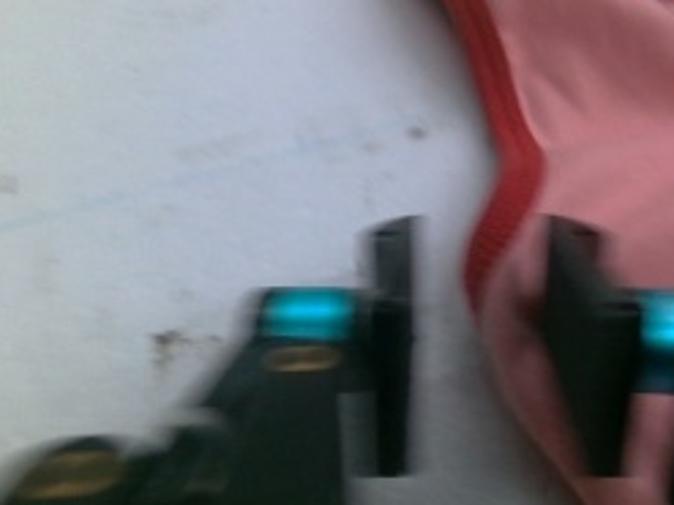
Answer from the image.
Q1. Work out how far the point at (339, 75) is from the camera's viewpoint.
A) 229 mm
B) 162 mm
A1. B

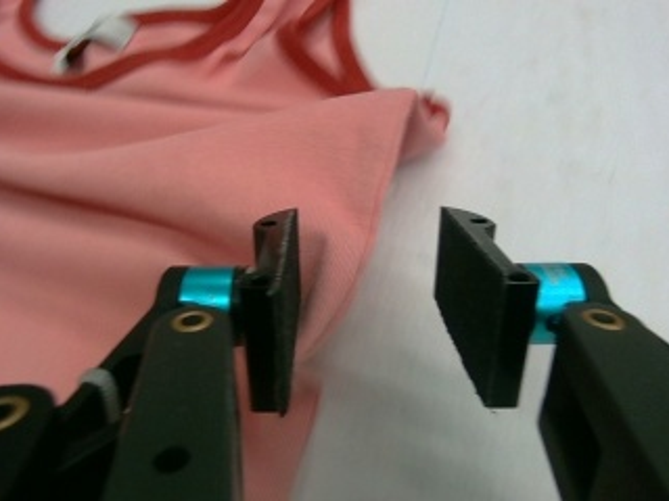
Q2. Work out how far the point at (477, 287) is from the camera's viewpoint.
A) 49 mm
B) 88 mm
A2. B

